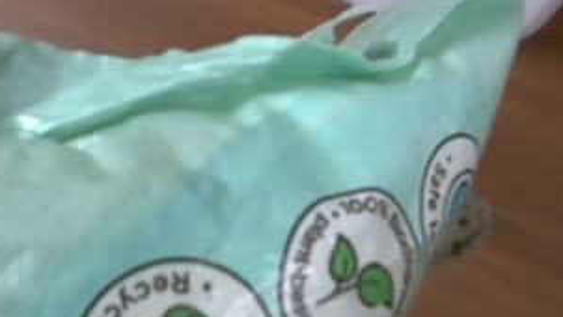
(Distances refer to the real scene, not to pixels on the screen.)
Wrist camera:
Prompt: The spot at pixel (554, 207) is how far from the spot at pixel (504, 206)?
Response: 0.8 in

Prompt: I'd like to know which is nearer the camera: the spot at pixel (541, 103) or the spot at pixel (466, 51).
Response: The spot at pixel (466, 51)

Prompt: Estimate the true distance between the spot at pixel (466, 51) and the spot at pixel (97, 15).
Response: 8.4 in

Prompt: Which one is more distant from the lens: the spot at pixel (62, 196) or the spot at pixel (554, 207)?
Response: The spot at pixel (554, 207)

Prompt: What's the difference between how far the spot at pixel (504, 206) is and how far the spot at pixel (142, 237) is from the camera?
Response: 7.8 in

